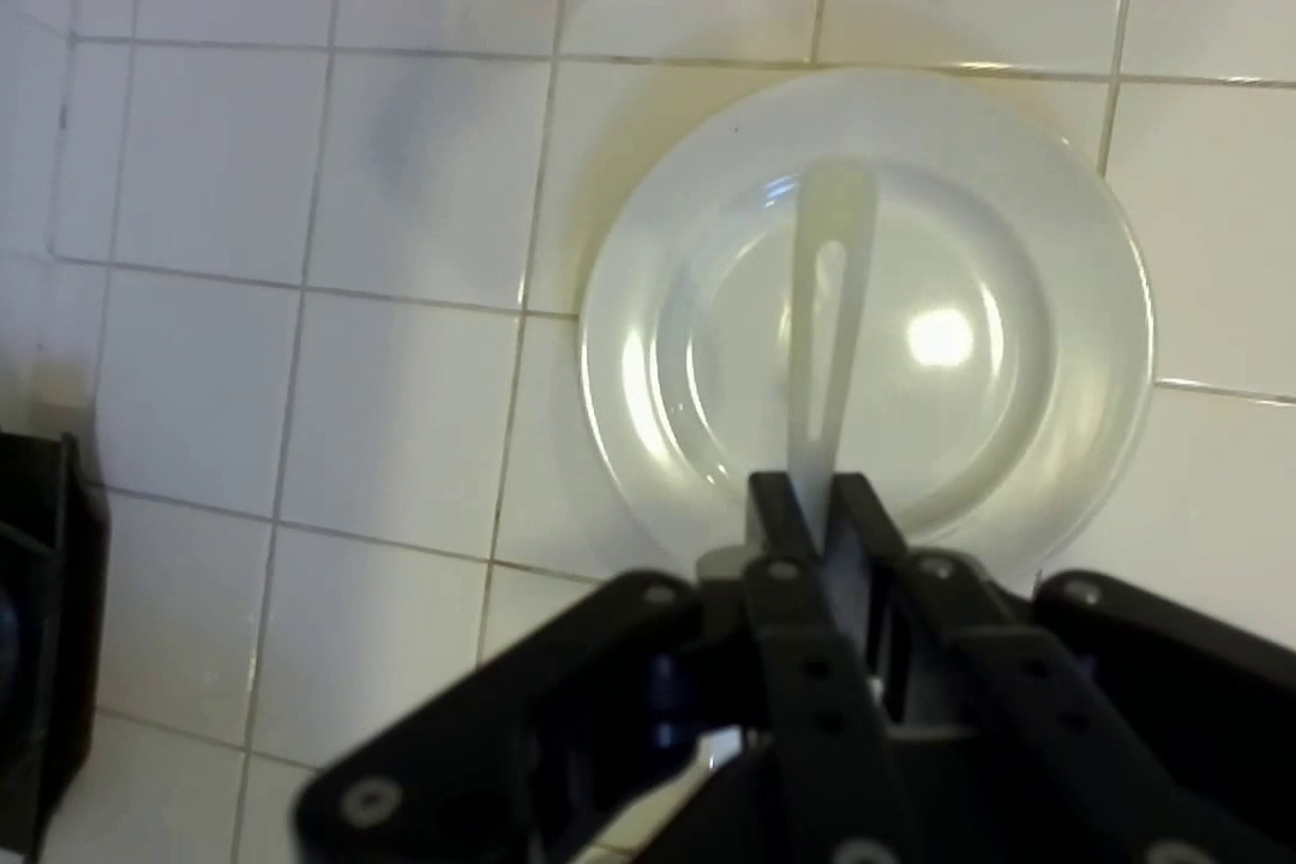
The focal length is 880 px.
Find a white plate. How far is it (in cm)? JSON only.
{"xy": [1090, 336], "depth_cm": 32.4}
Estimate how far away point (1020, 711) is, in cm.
9.1
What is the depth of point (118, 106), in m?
0.44
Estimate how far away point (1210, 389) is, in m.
0.32
